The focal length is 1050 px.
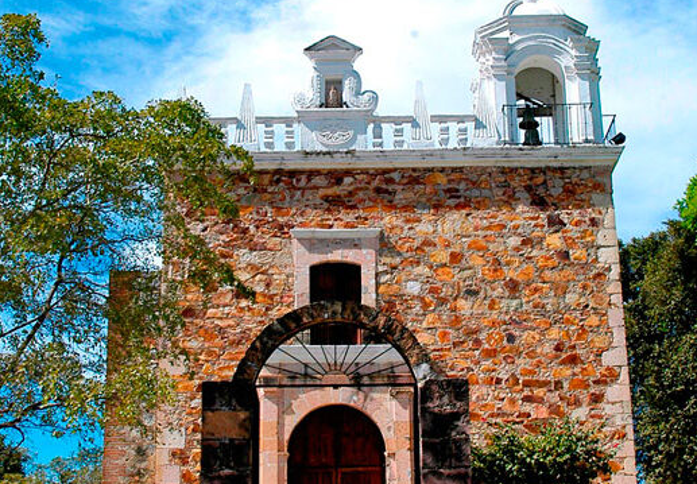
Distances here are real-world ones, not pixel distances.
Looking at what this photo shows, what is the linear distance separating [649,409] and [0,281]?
12903 mm

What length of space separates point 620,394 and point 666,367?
509cm

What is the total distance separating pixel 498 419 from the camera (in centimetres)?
1451

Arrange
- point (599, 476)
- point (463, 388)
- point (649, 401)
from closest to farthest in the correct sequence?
1. point (463, 388)
2. point (599, 476)
3. point (649, 401)

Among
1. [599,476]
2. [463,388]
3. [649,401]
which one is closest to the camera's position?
[463,388]

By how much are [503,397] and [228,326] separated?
158 inches

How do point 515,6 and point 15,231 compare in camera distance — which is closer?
point 15,231

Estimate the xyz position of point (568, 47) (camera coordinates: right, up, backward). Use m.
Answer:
(3.41, 3.01, -16.21)

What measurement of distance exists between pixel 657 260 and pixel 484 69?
22.0ft

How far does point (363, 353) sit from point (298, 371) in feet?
3.12

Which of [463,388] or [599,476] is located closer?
[463,388]

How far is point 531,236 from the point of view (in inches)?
601

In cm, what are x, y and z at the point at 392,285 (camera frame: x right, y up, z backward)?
(64, -62, -1510)

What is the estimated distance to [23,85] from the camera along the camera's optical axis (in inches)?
451

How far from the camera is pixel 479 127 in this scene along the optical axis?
619 inches

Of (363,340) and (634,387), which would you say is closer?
(363,340)

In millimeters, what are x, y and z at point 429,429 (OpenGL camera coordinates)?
(817, -1891, -10629)

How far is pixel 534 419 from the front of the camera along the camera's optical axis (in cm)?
1455

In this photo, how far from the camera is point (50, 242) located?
1108cm

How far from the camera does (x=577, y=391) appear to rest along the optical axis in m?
14.7

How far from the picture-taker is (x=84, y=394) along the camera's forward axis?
10.8m

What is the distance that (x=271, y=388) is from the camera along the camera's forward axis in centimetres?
1486

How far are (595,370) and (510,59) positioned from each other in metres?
4.89
